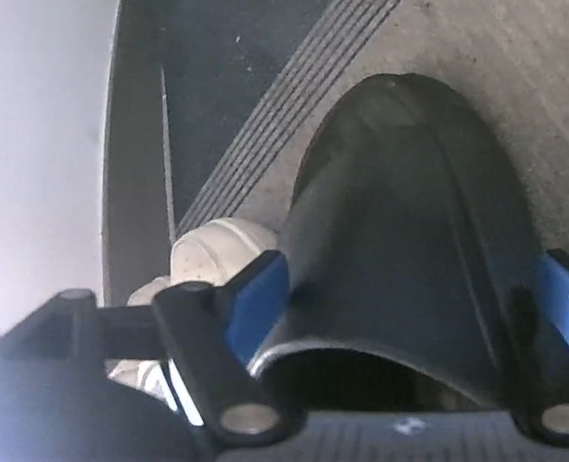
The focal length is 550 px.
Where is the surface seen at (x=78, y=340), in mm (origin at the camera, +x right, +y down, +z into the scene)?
(-35, 19, 87)

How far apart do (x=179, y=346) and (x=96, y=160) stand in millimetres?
516

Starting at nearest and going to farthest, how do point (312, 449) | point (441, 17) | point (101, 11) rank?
point (312, 449), point (441, 17), point (101, 11)

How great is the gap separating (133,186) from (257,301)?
1.499 ft

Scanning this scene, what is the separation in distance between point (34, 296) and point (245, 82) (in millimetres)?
252

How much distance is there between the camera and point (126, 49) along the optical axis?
667 millimetres

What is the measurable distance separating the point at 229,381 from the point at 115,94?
59.9cm

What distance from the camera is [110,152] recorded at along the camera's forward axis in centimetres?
56.2

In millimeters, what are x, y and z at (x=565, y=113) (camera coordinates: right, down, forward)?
(103, -42, 181)

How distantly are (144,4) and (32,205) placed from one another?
15.75 inches

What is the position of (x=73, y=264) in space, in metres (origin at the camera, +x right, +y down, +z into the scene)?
(-0.191, 0.036, 0.469)

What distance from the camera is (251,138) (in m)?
0.401

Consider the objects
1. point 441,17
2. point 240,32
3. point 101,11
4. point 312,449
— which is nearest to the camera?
point 312,449

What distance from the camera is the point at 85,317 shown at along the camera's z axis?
0.302 feet

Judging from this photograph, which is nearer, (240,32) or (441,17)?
(441,17)

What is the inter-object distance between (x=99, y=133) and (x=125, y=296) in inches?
8.03

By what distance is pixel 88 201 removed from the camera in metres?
0.521

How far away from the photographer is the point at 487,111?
0.702 ft

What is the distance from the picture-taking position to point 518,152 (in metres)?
0.198

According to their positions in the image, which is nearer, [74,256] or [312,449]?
[312,449]

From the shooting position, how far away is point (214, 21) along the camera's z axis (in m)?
0.517

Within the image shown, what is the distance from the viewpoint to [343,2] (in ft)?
1.064
